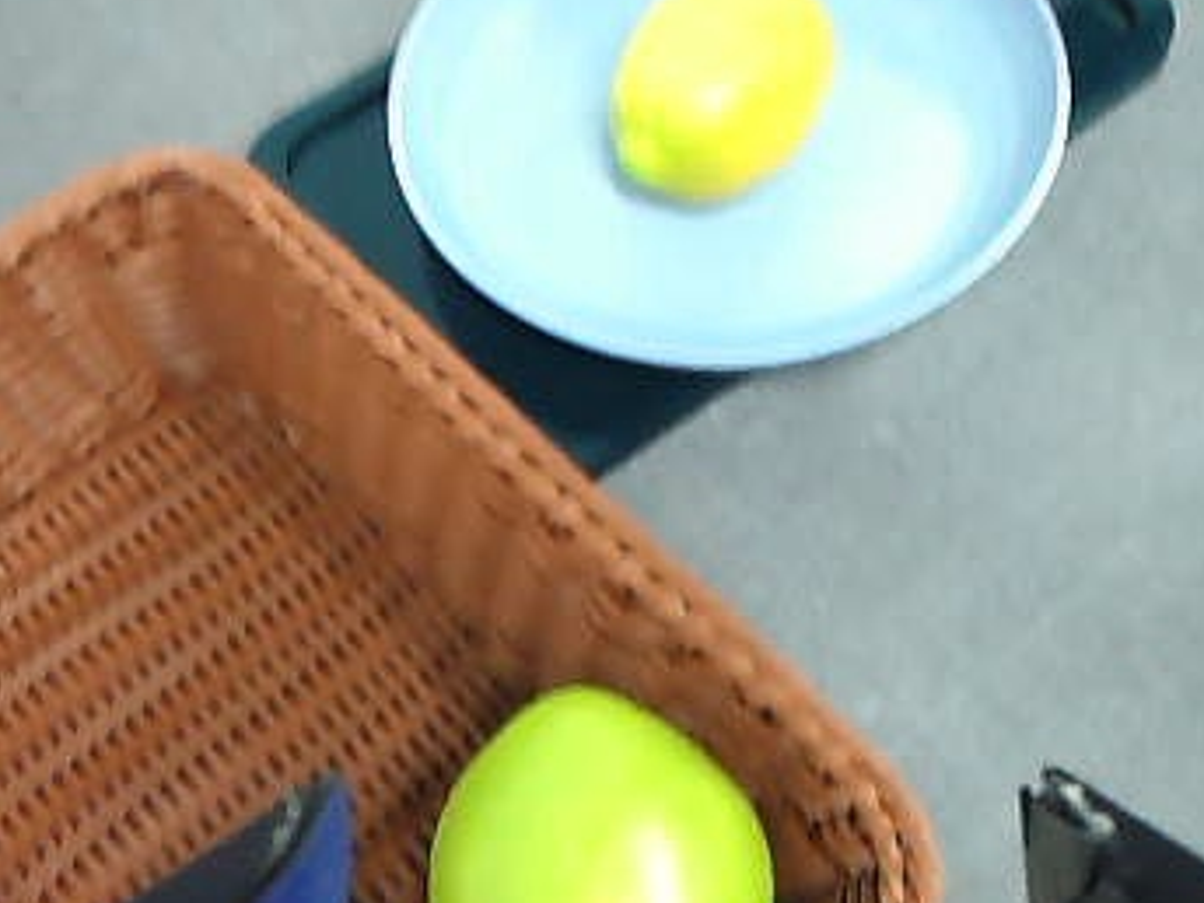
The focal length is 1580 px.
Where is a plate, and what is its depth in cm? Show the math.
Pixel: (943, 159)
Endpoints: (389, 80), (1066, 132)
Apparent size = sqrt((1066 - 389)**2 + (132 - 80)**2) = 679 px
True size ~ 20.1 cm
Depth = focal length * true size / apparent size = 1580 * 20.1 / 679 = 46.8 cm
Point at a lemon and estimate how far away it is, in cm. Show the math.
Pixel: (722, 75)
Endpoints: (614, 84), (831, 84)
Apparent size = 831 - 614 = 217 px
True size ~ 6.3 cm
Depth = focal length * true size / apparent size = 1580 * 6.3 / 217 = 45.9 cm
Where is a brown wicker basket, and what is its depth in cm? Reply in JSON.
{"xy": [1, 540], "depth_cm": 43.1}
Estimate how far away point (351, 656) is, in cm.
41.1
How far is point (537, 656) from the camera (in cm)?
39.8
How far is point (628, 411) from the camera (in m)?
0.45
